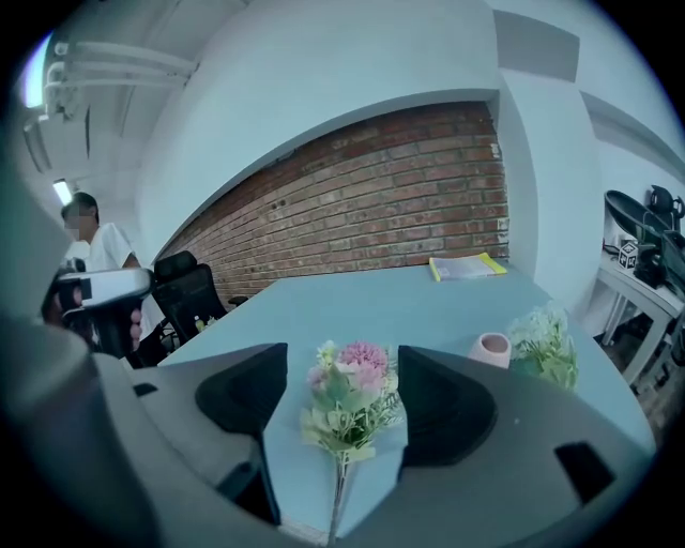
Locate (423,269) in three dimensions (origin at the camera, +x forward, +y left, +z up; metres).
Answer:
(0.645, -0.350, -0.004)

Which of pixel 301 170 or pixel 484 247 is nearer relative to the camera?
pixel 484 247

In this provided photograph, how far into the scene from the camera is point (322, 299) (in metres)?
0.614

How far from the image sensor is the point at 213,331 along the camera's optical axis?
1.719 ft

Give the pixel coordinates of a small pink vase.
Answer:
(493, 348)

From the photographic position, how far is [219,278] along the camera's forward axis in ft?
4.481

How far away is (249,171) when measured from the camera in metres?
0.744

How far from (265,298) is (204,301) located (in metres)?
0.783

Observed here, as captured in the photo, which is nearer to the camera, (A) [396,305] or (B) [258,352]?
(B) [258,352]

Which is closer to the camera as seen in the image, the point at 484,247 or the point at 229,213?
the point at 484,247

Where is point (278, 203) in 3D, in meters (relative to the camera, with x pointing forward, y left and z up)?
(0.845, 0.351, 0.364)

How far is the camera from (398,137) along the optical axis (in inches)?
21.13

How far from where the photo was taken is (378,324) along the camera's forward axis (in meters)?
0.397

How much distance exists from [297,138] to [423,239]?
0.699 meters

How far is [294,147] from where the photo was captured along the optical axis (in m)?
0.636

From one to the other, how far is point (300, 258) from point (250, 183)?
574 millimetres

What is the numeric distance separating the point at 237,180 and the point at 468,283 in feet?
4.034

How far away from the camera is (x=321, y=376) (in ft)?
0.597
